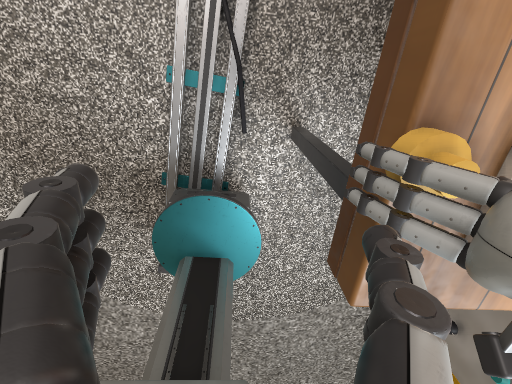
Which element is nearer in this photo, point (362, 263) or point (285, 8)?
point (362, 263)

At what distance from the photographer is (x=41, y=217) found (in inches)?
2.81

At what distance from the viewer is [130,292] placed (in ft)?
4.668

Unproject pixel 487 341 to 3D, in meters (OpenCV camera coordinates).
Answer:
(0.159, 0.103, 0.176)

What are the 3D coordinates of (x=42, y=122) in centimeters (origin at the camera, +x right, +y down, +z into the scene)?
(-86.2, -28.1, 103.5)

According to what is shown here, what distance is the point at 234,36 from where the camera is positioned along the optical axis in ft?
3.010

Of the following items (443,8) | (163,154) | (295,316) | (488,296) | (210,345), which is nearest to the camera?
(443,8)

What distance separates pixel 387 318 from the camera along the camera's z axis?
8.2 centimetres

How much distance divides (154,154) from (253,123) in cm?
45.0

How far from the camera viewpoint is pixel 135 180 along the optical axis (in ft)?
3.801

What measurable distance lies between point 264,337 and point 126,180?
49.89 inches

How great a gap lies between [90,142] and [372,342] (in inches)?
49.85

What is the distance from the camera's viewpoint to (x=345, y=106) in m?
1.080

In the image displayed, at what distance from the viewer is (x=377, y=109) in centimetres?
32.6

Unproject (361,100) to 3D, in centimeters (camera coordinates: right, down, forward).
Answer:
(44.2, -38.3, 107.4)

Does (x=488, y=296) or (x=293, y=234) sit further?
(x=293, y=234)

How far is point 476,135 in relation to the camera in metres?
0.272

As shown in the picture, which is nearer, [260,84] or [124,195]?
[260,84]

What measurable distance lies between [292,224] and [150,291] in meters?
0.875

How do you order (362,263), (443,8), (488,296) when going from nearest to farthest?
(443,8) < (362,263) < (488,296)

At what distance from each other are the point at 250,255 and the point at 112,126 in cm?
77.9

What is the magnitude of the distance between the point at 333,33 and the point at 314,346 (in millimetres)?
1788

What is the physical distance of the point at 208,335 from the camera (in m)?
0.734
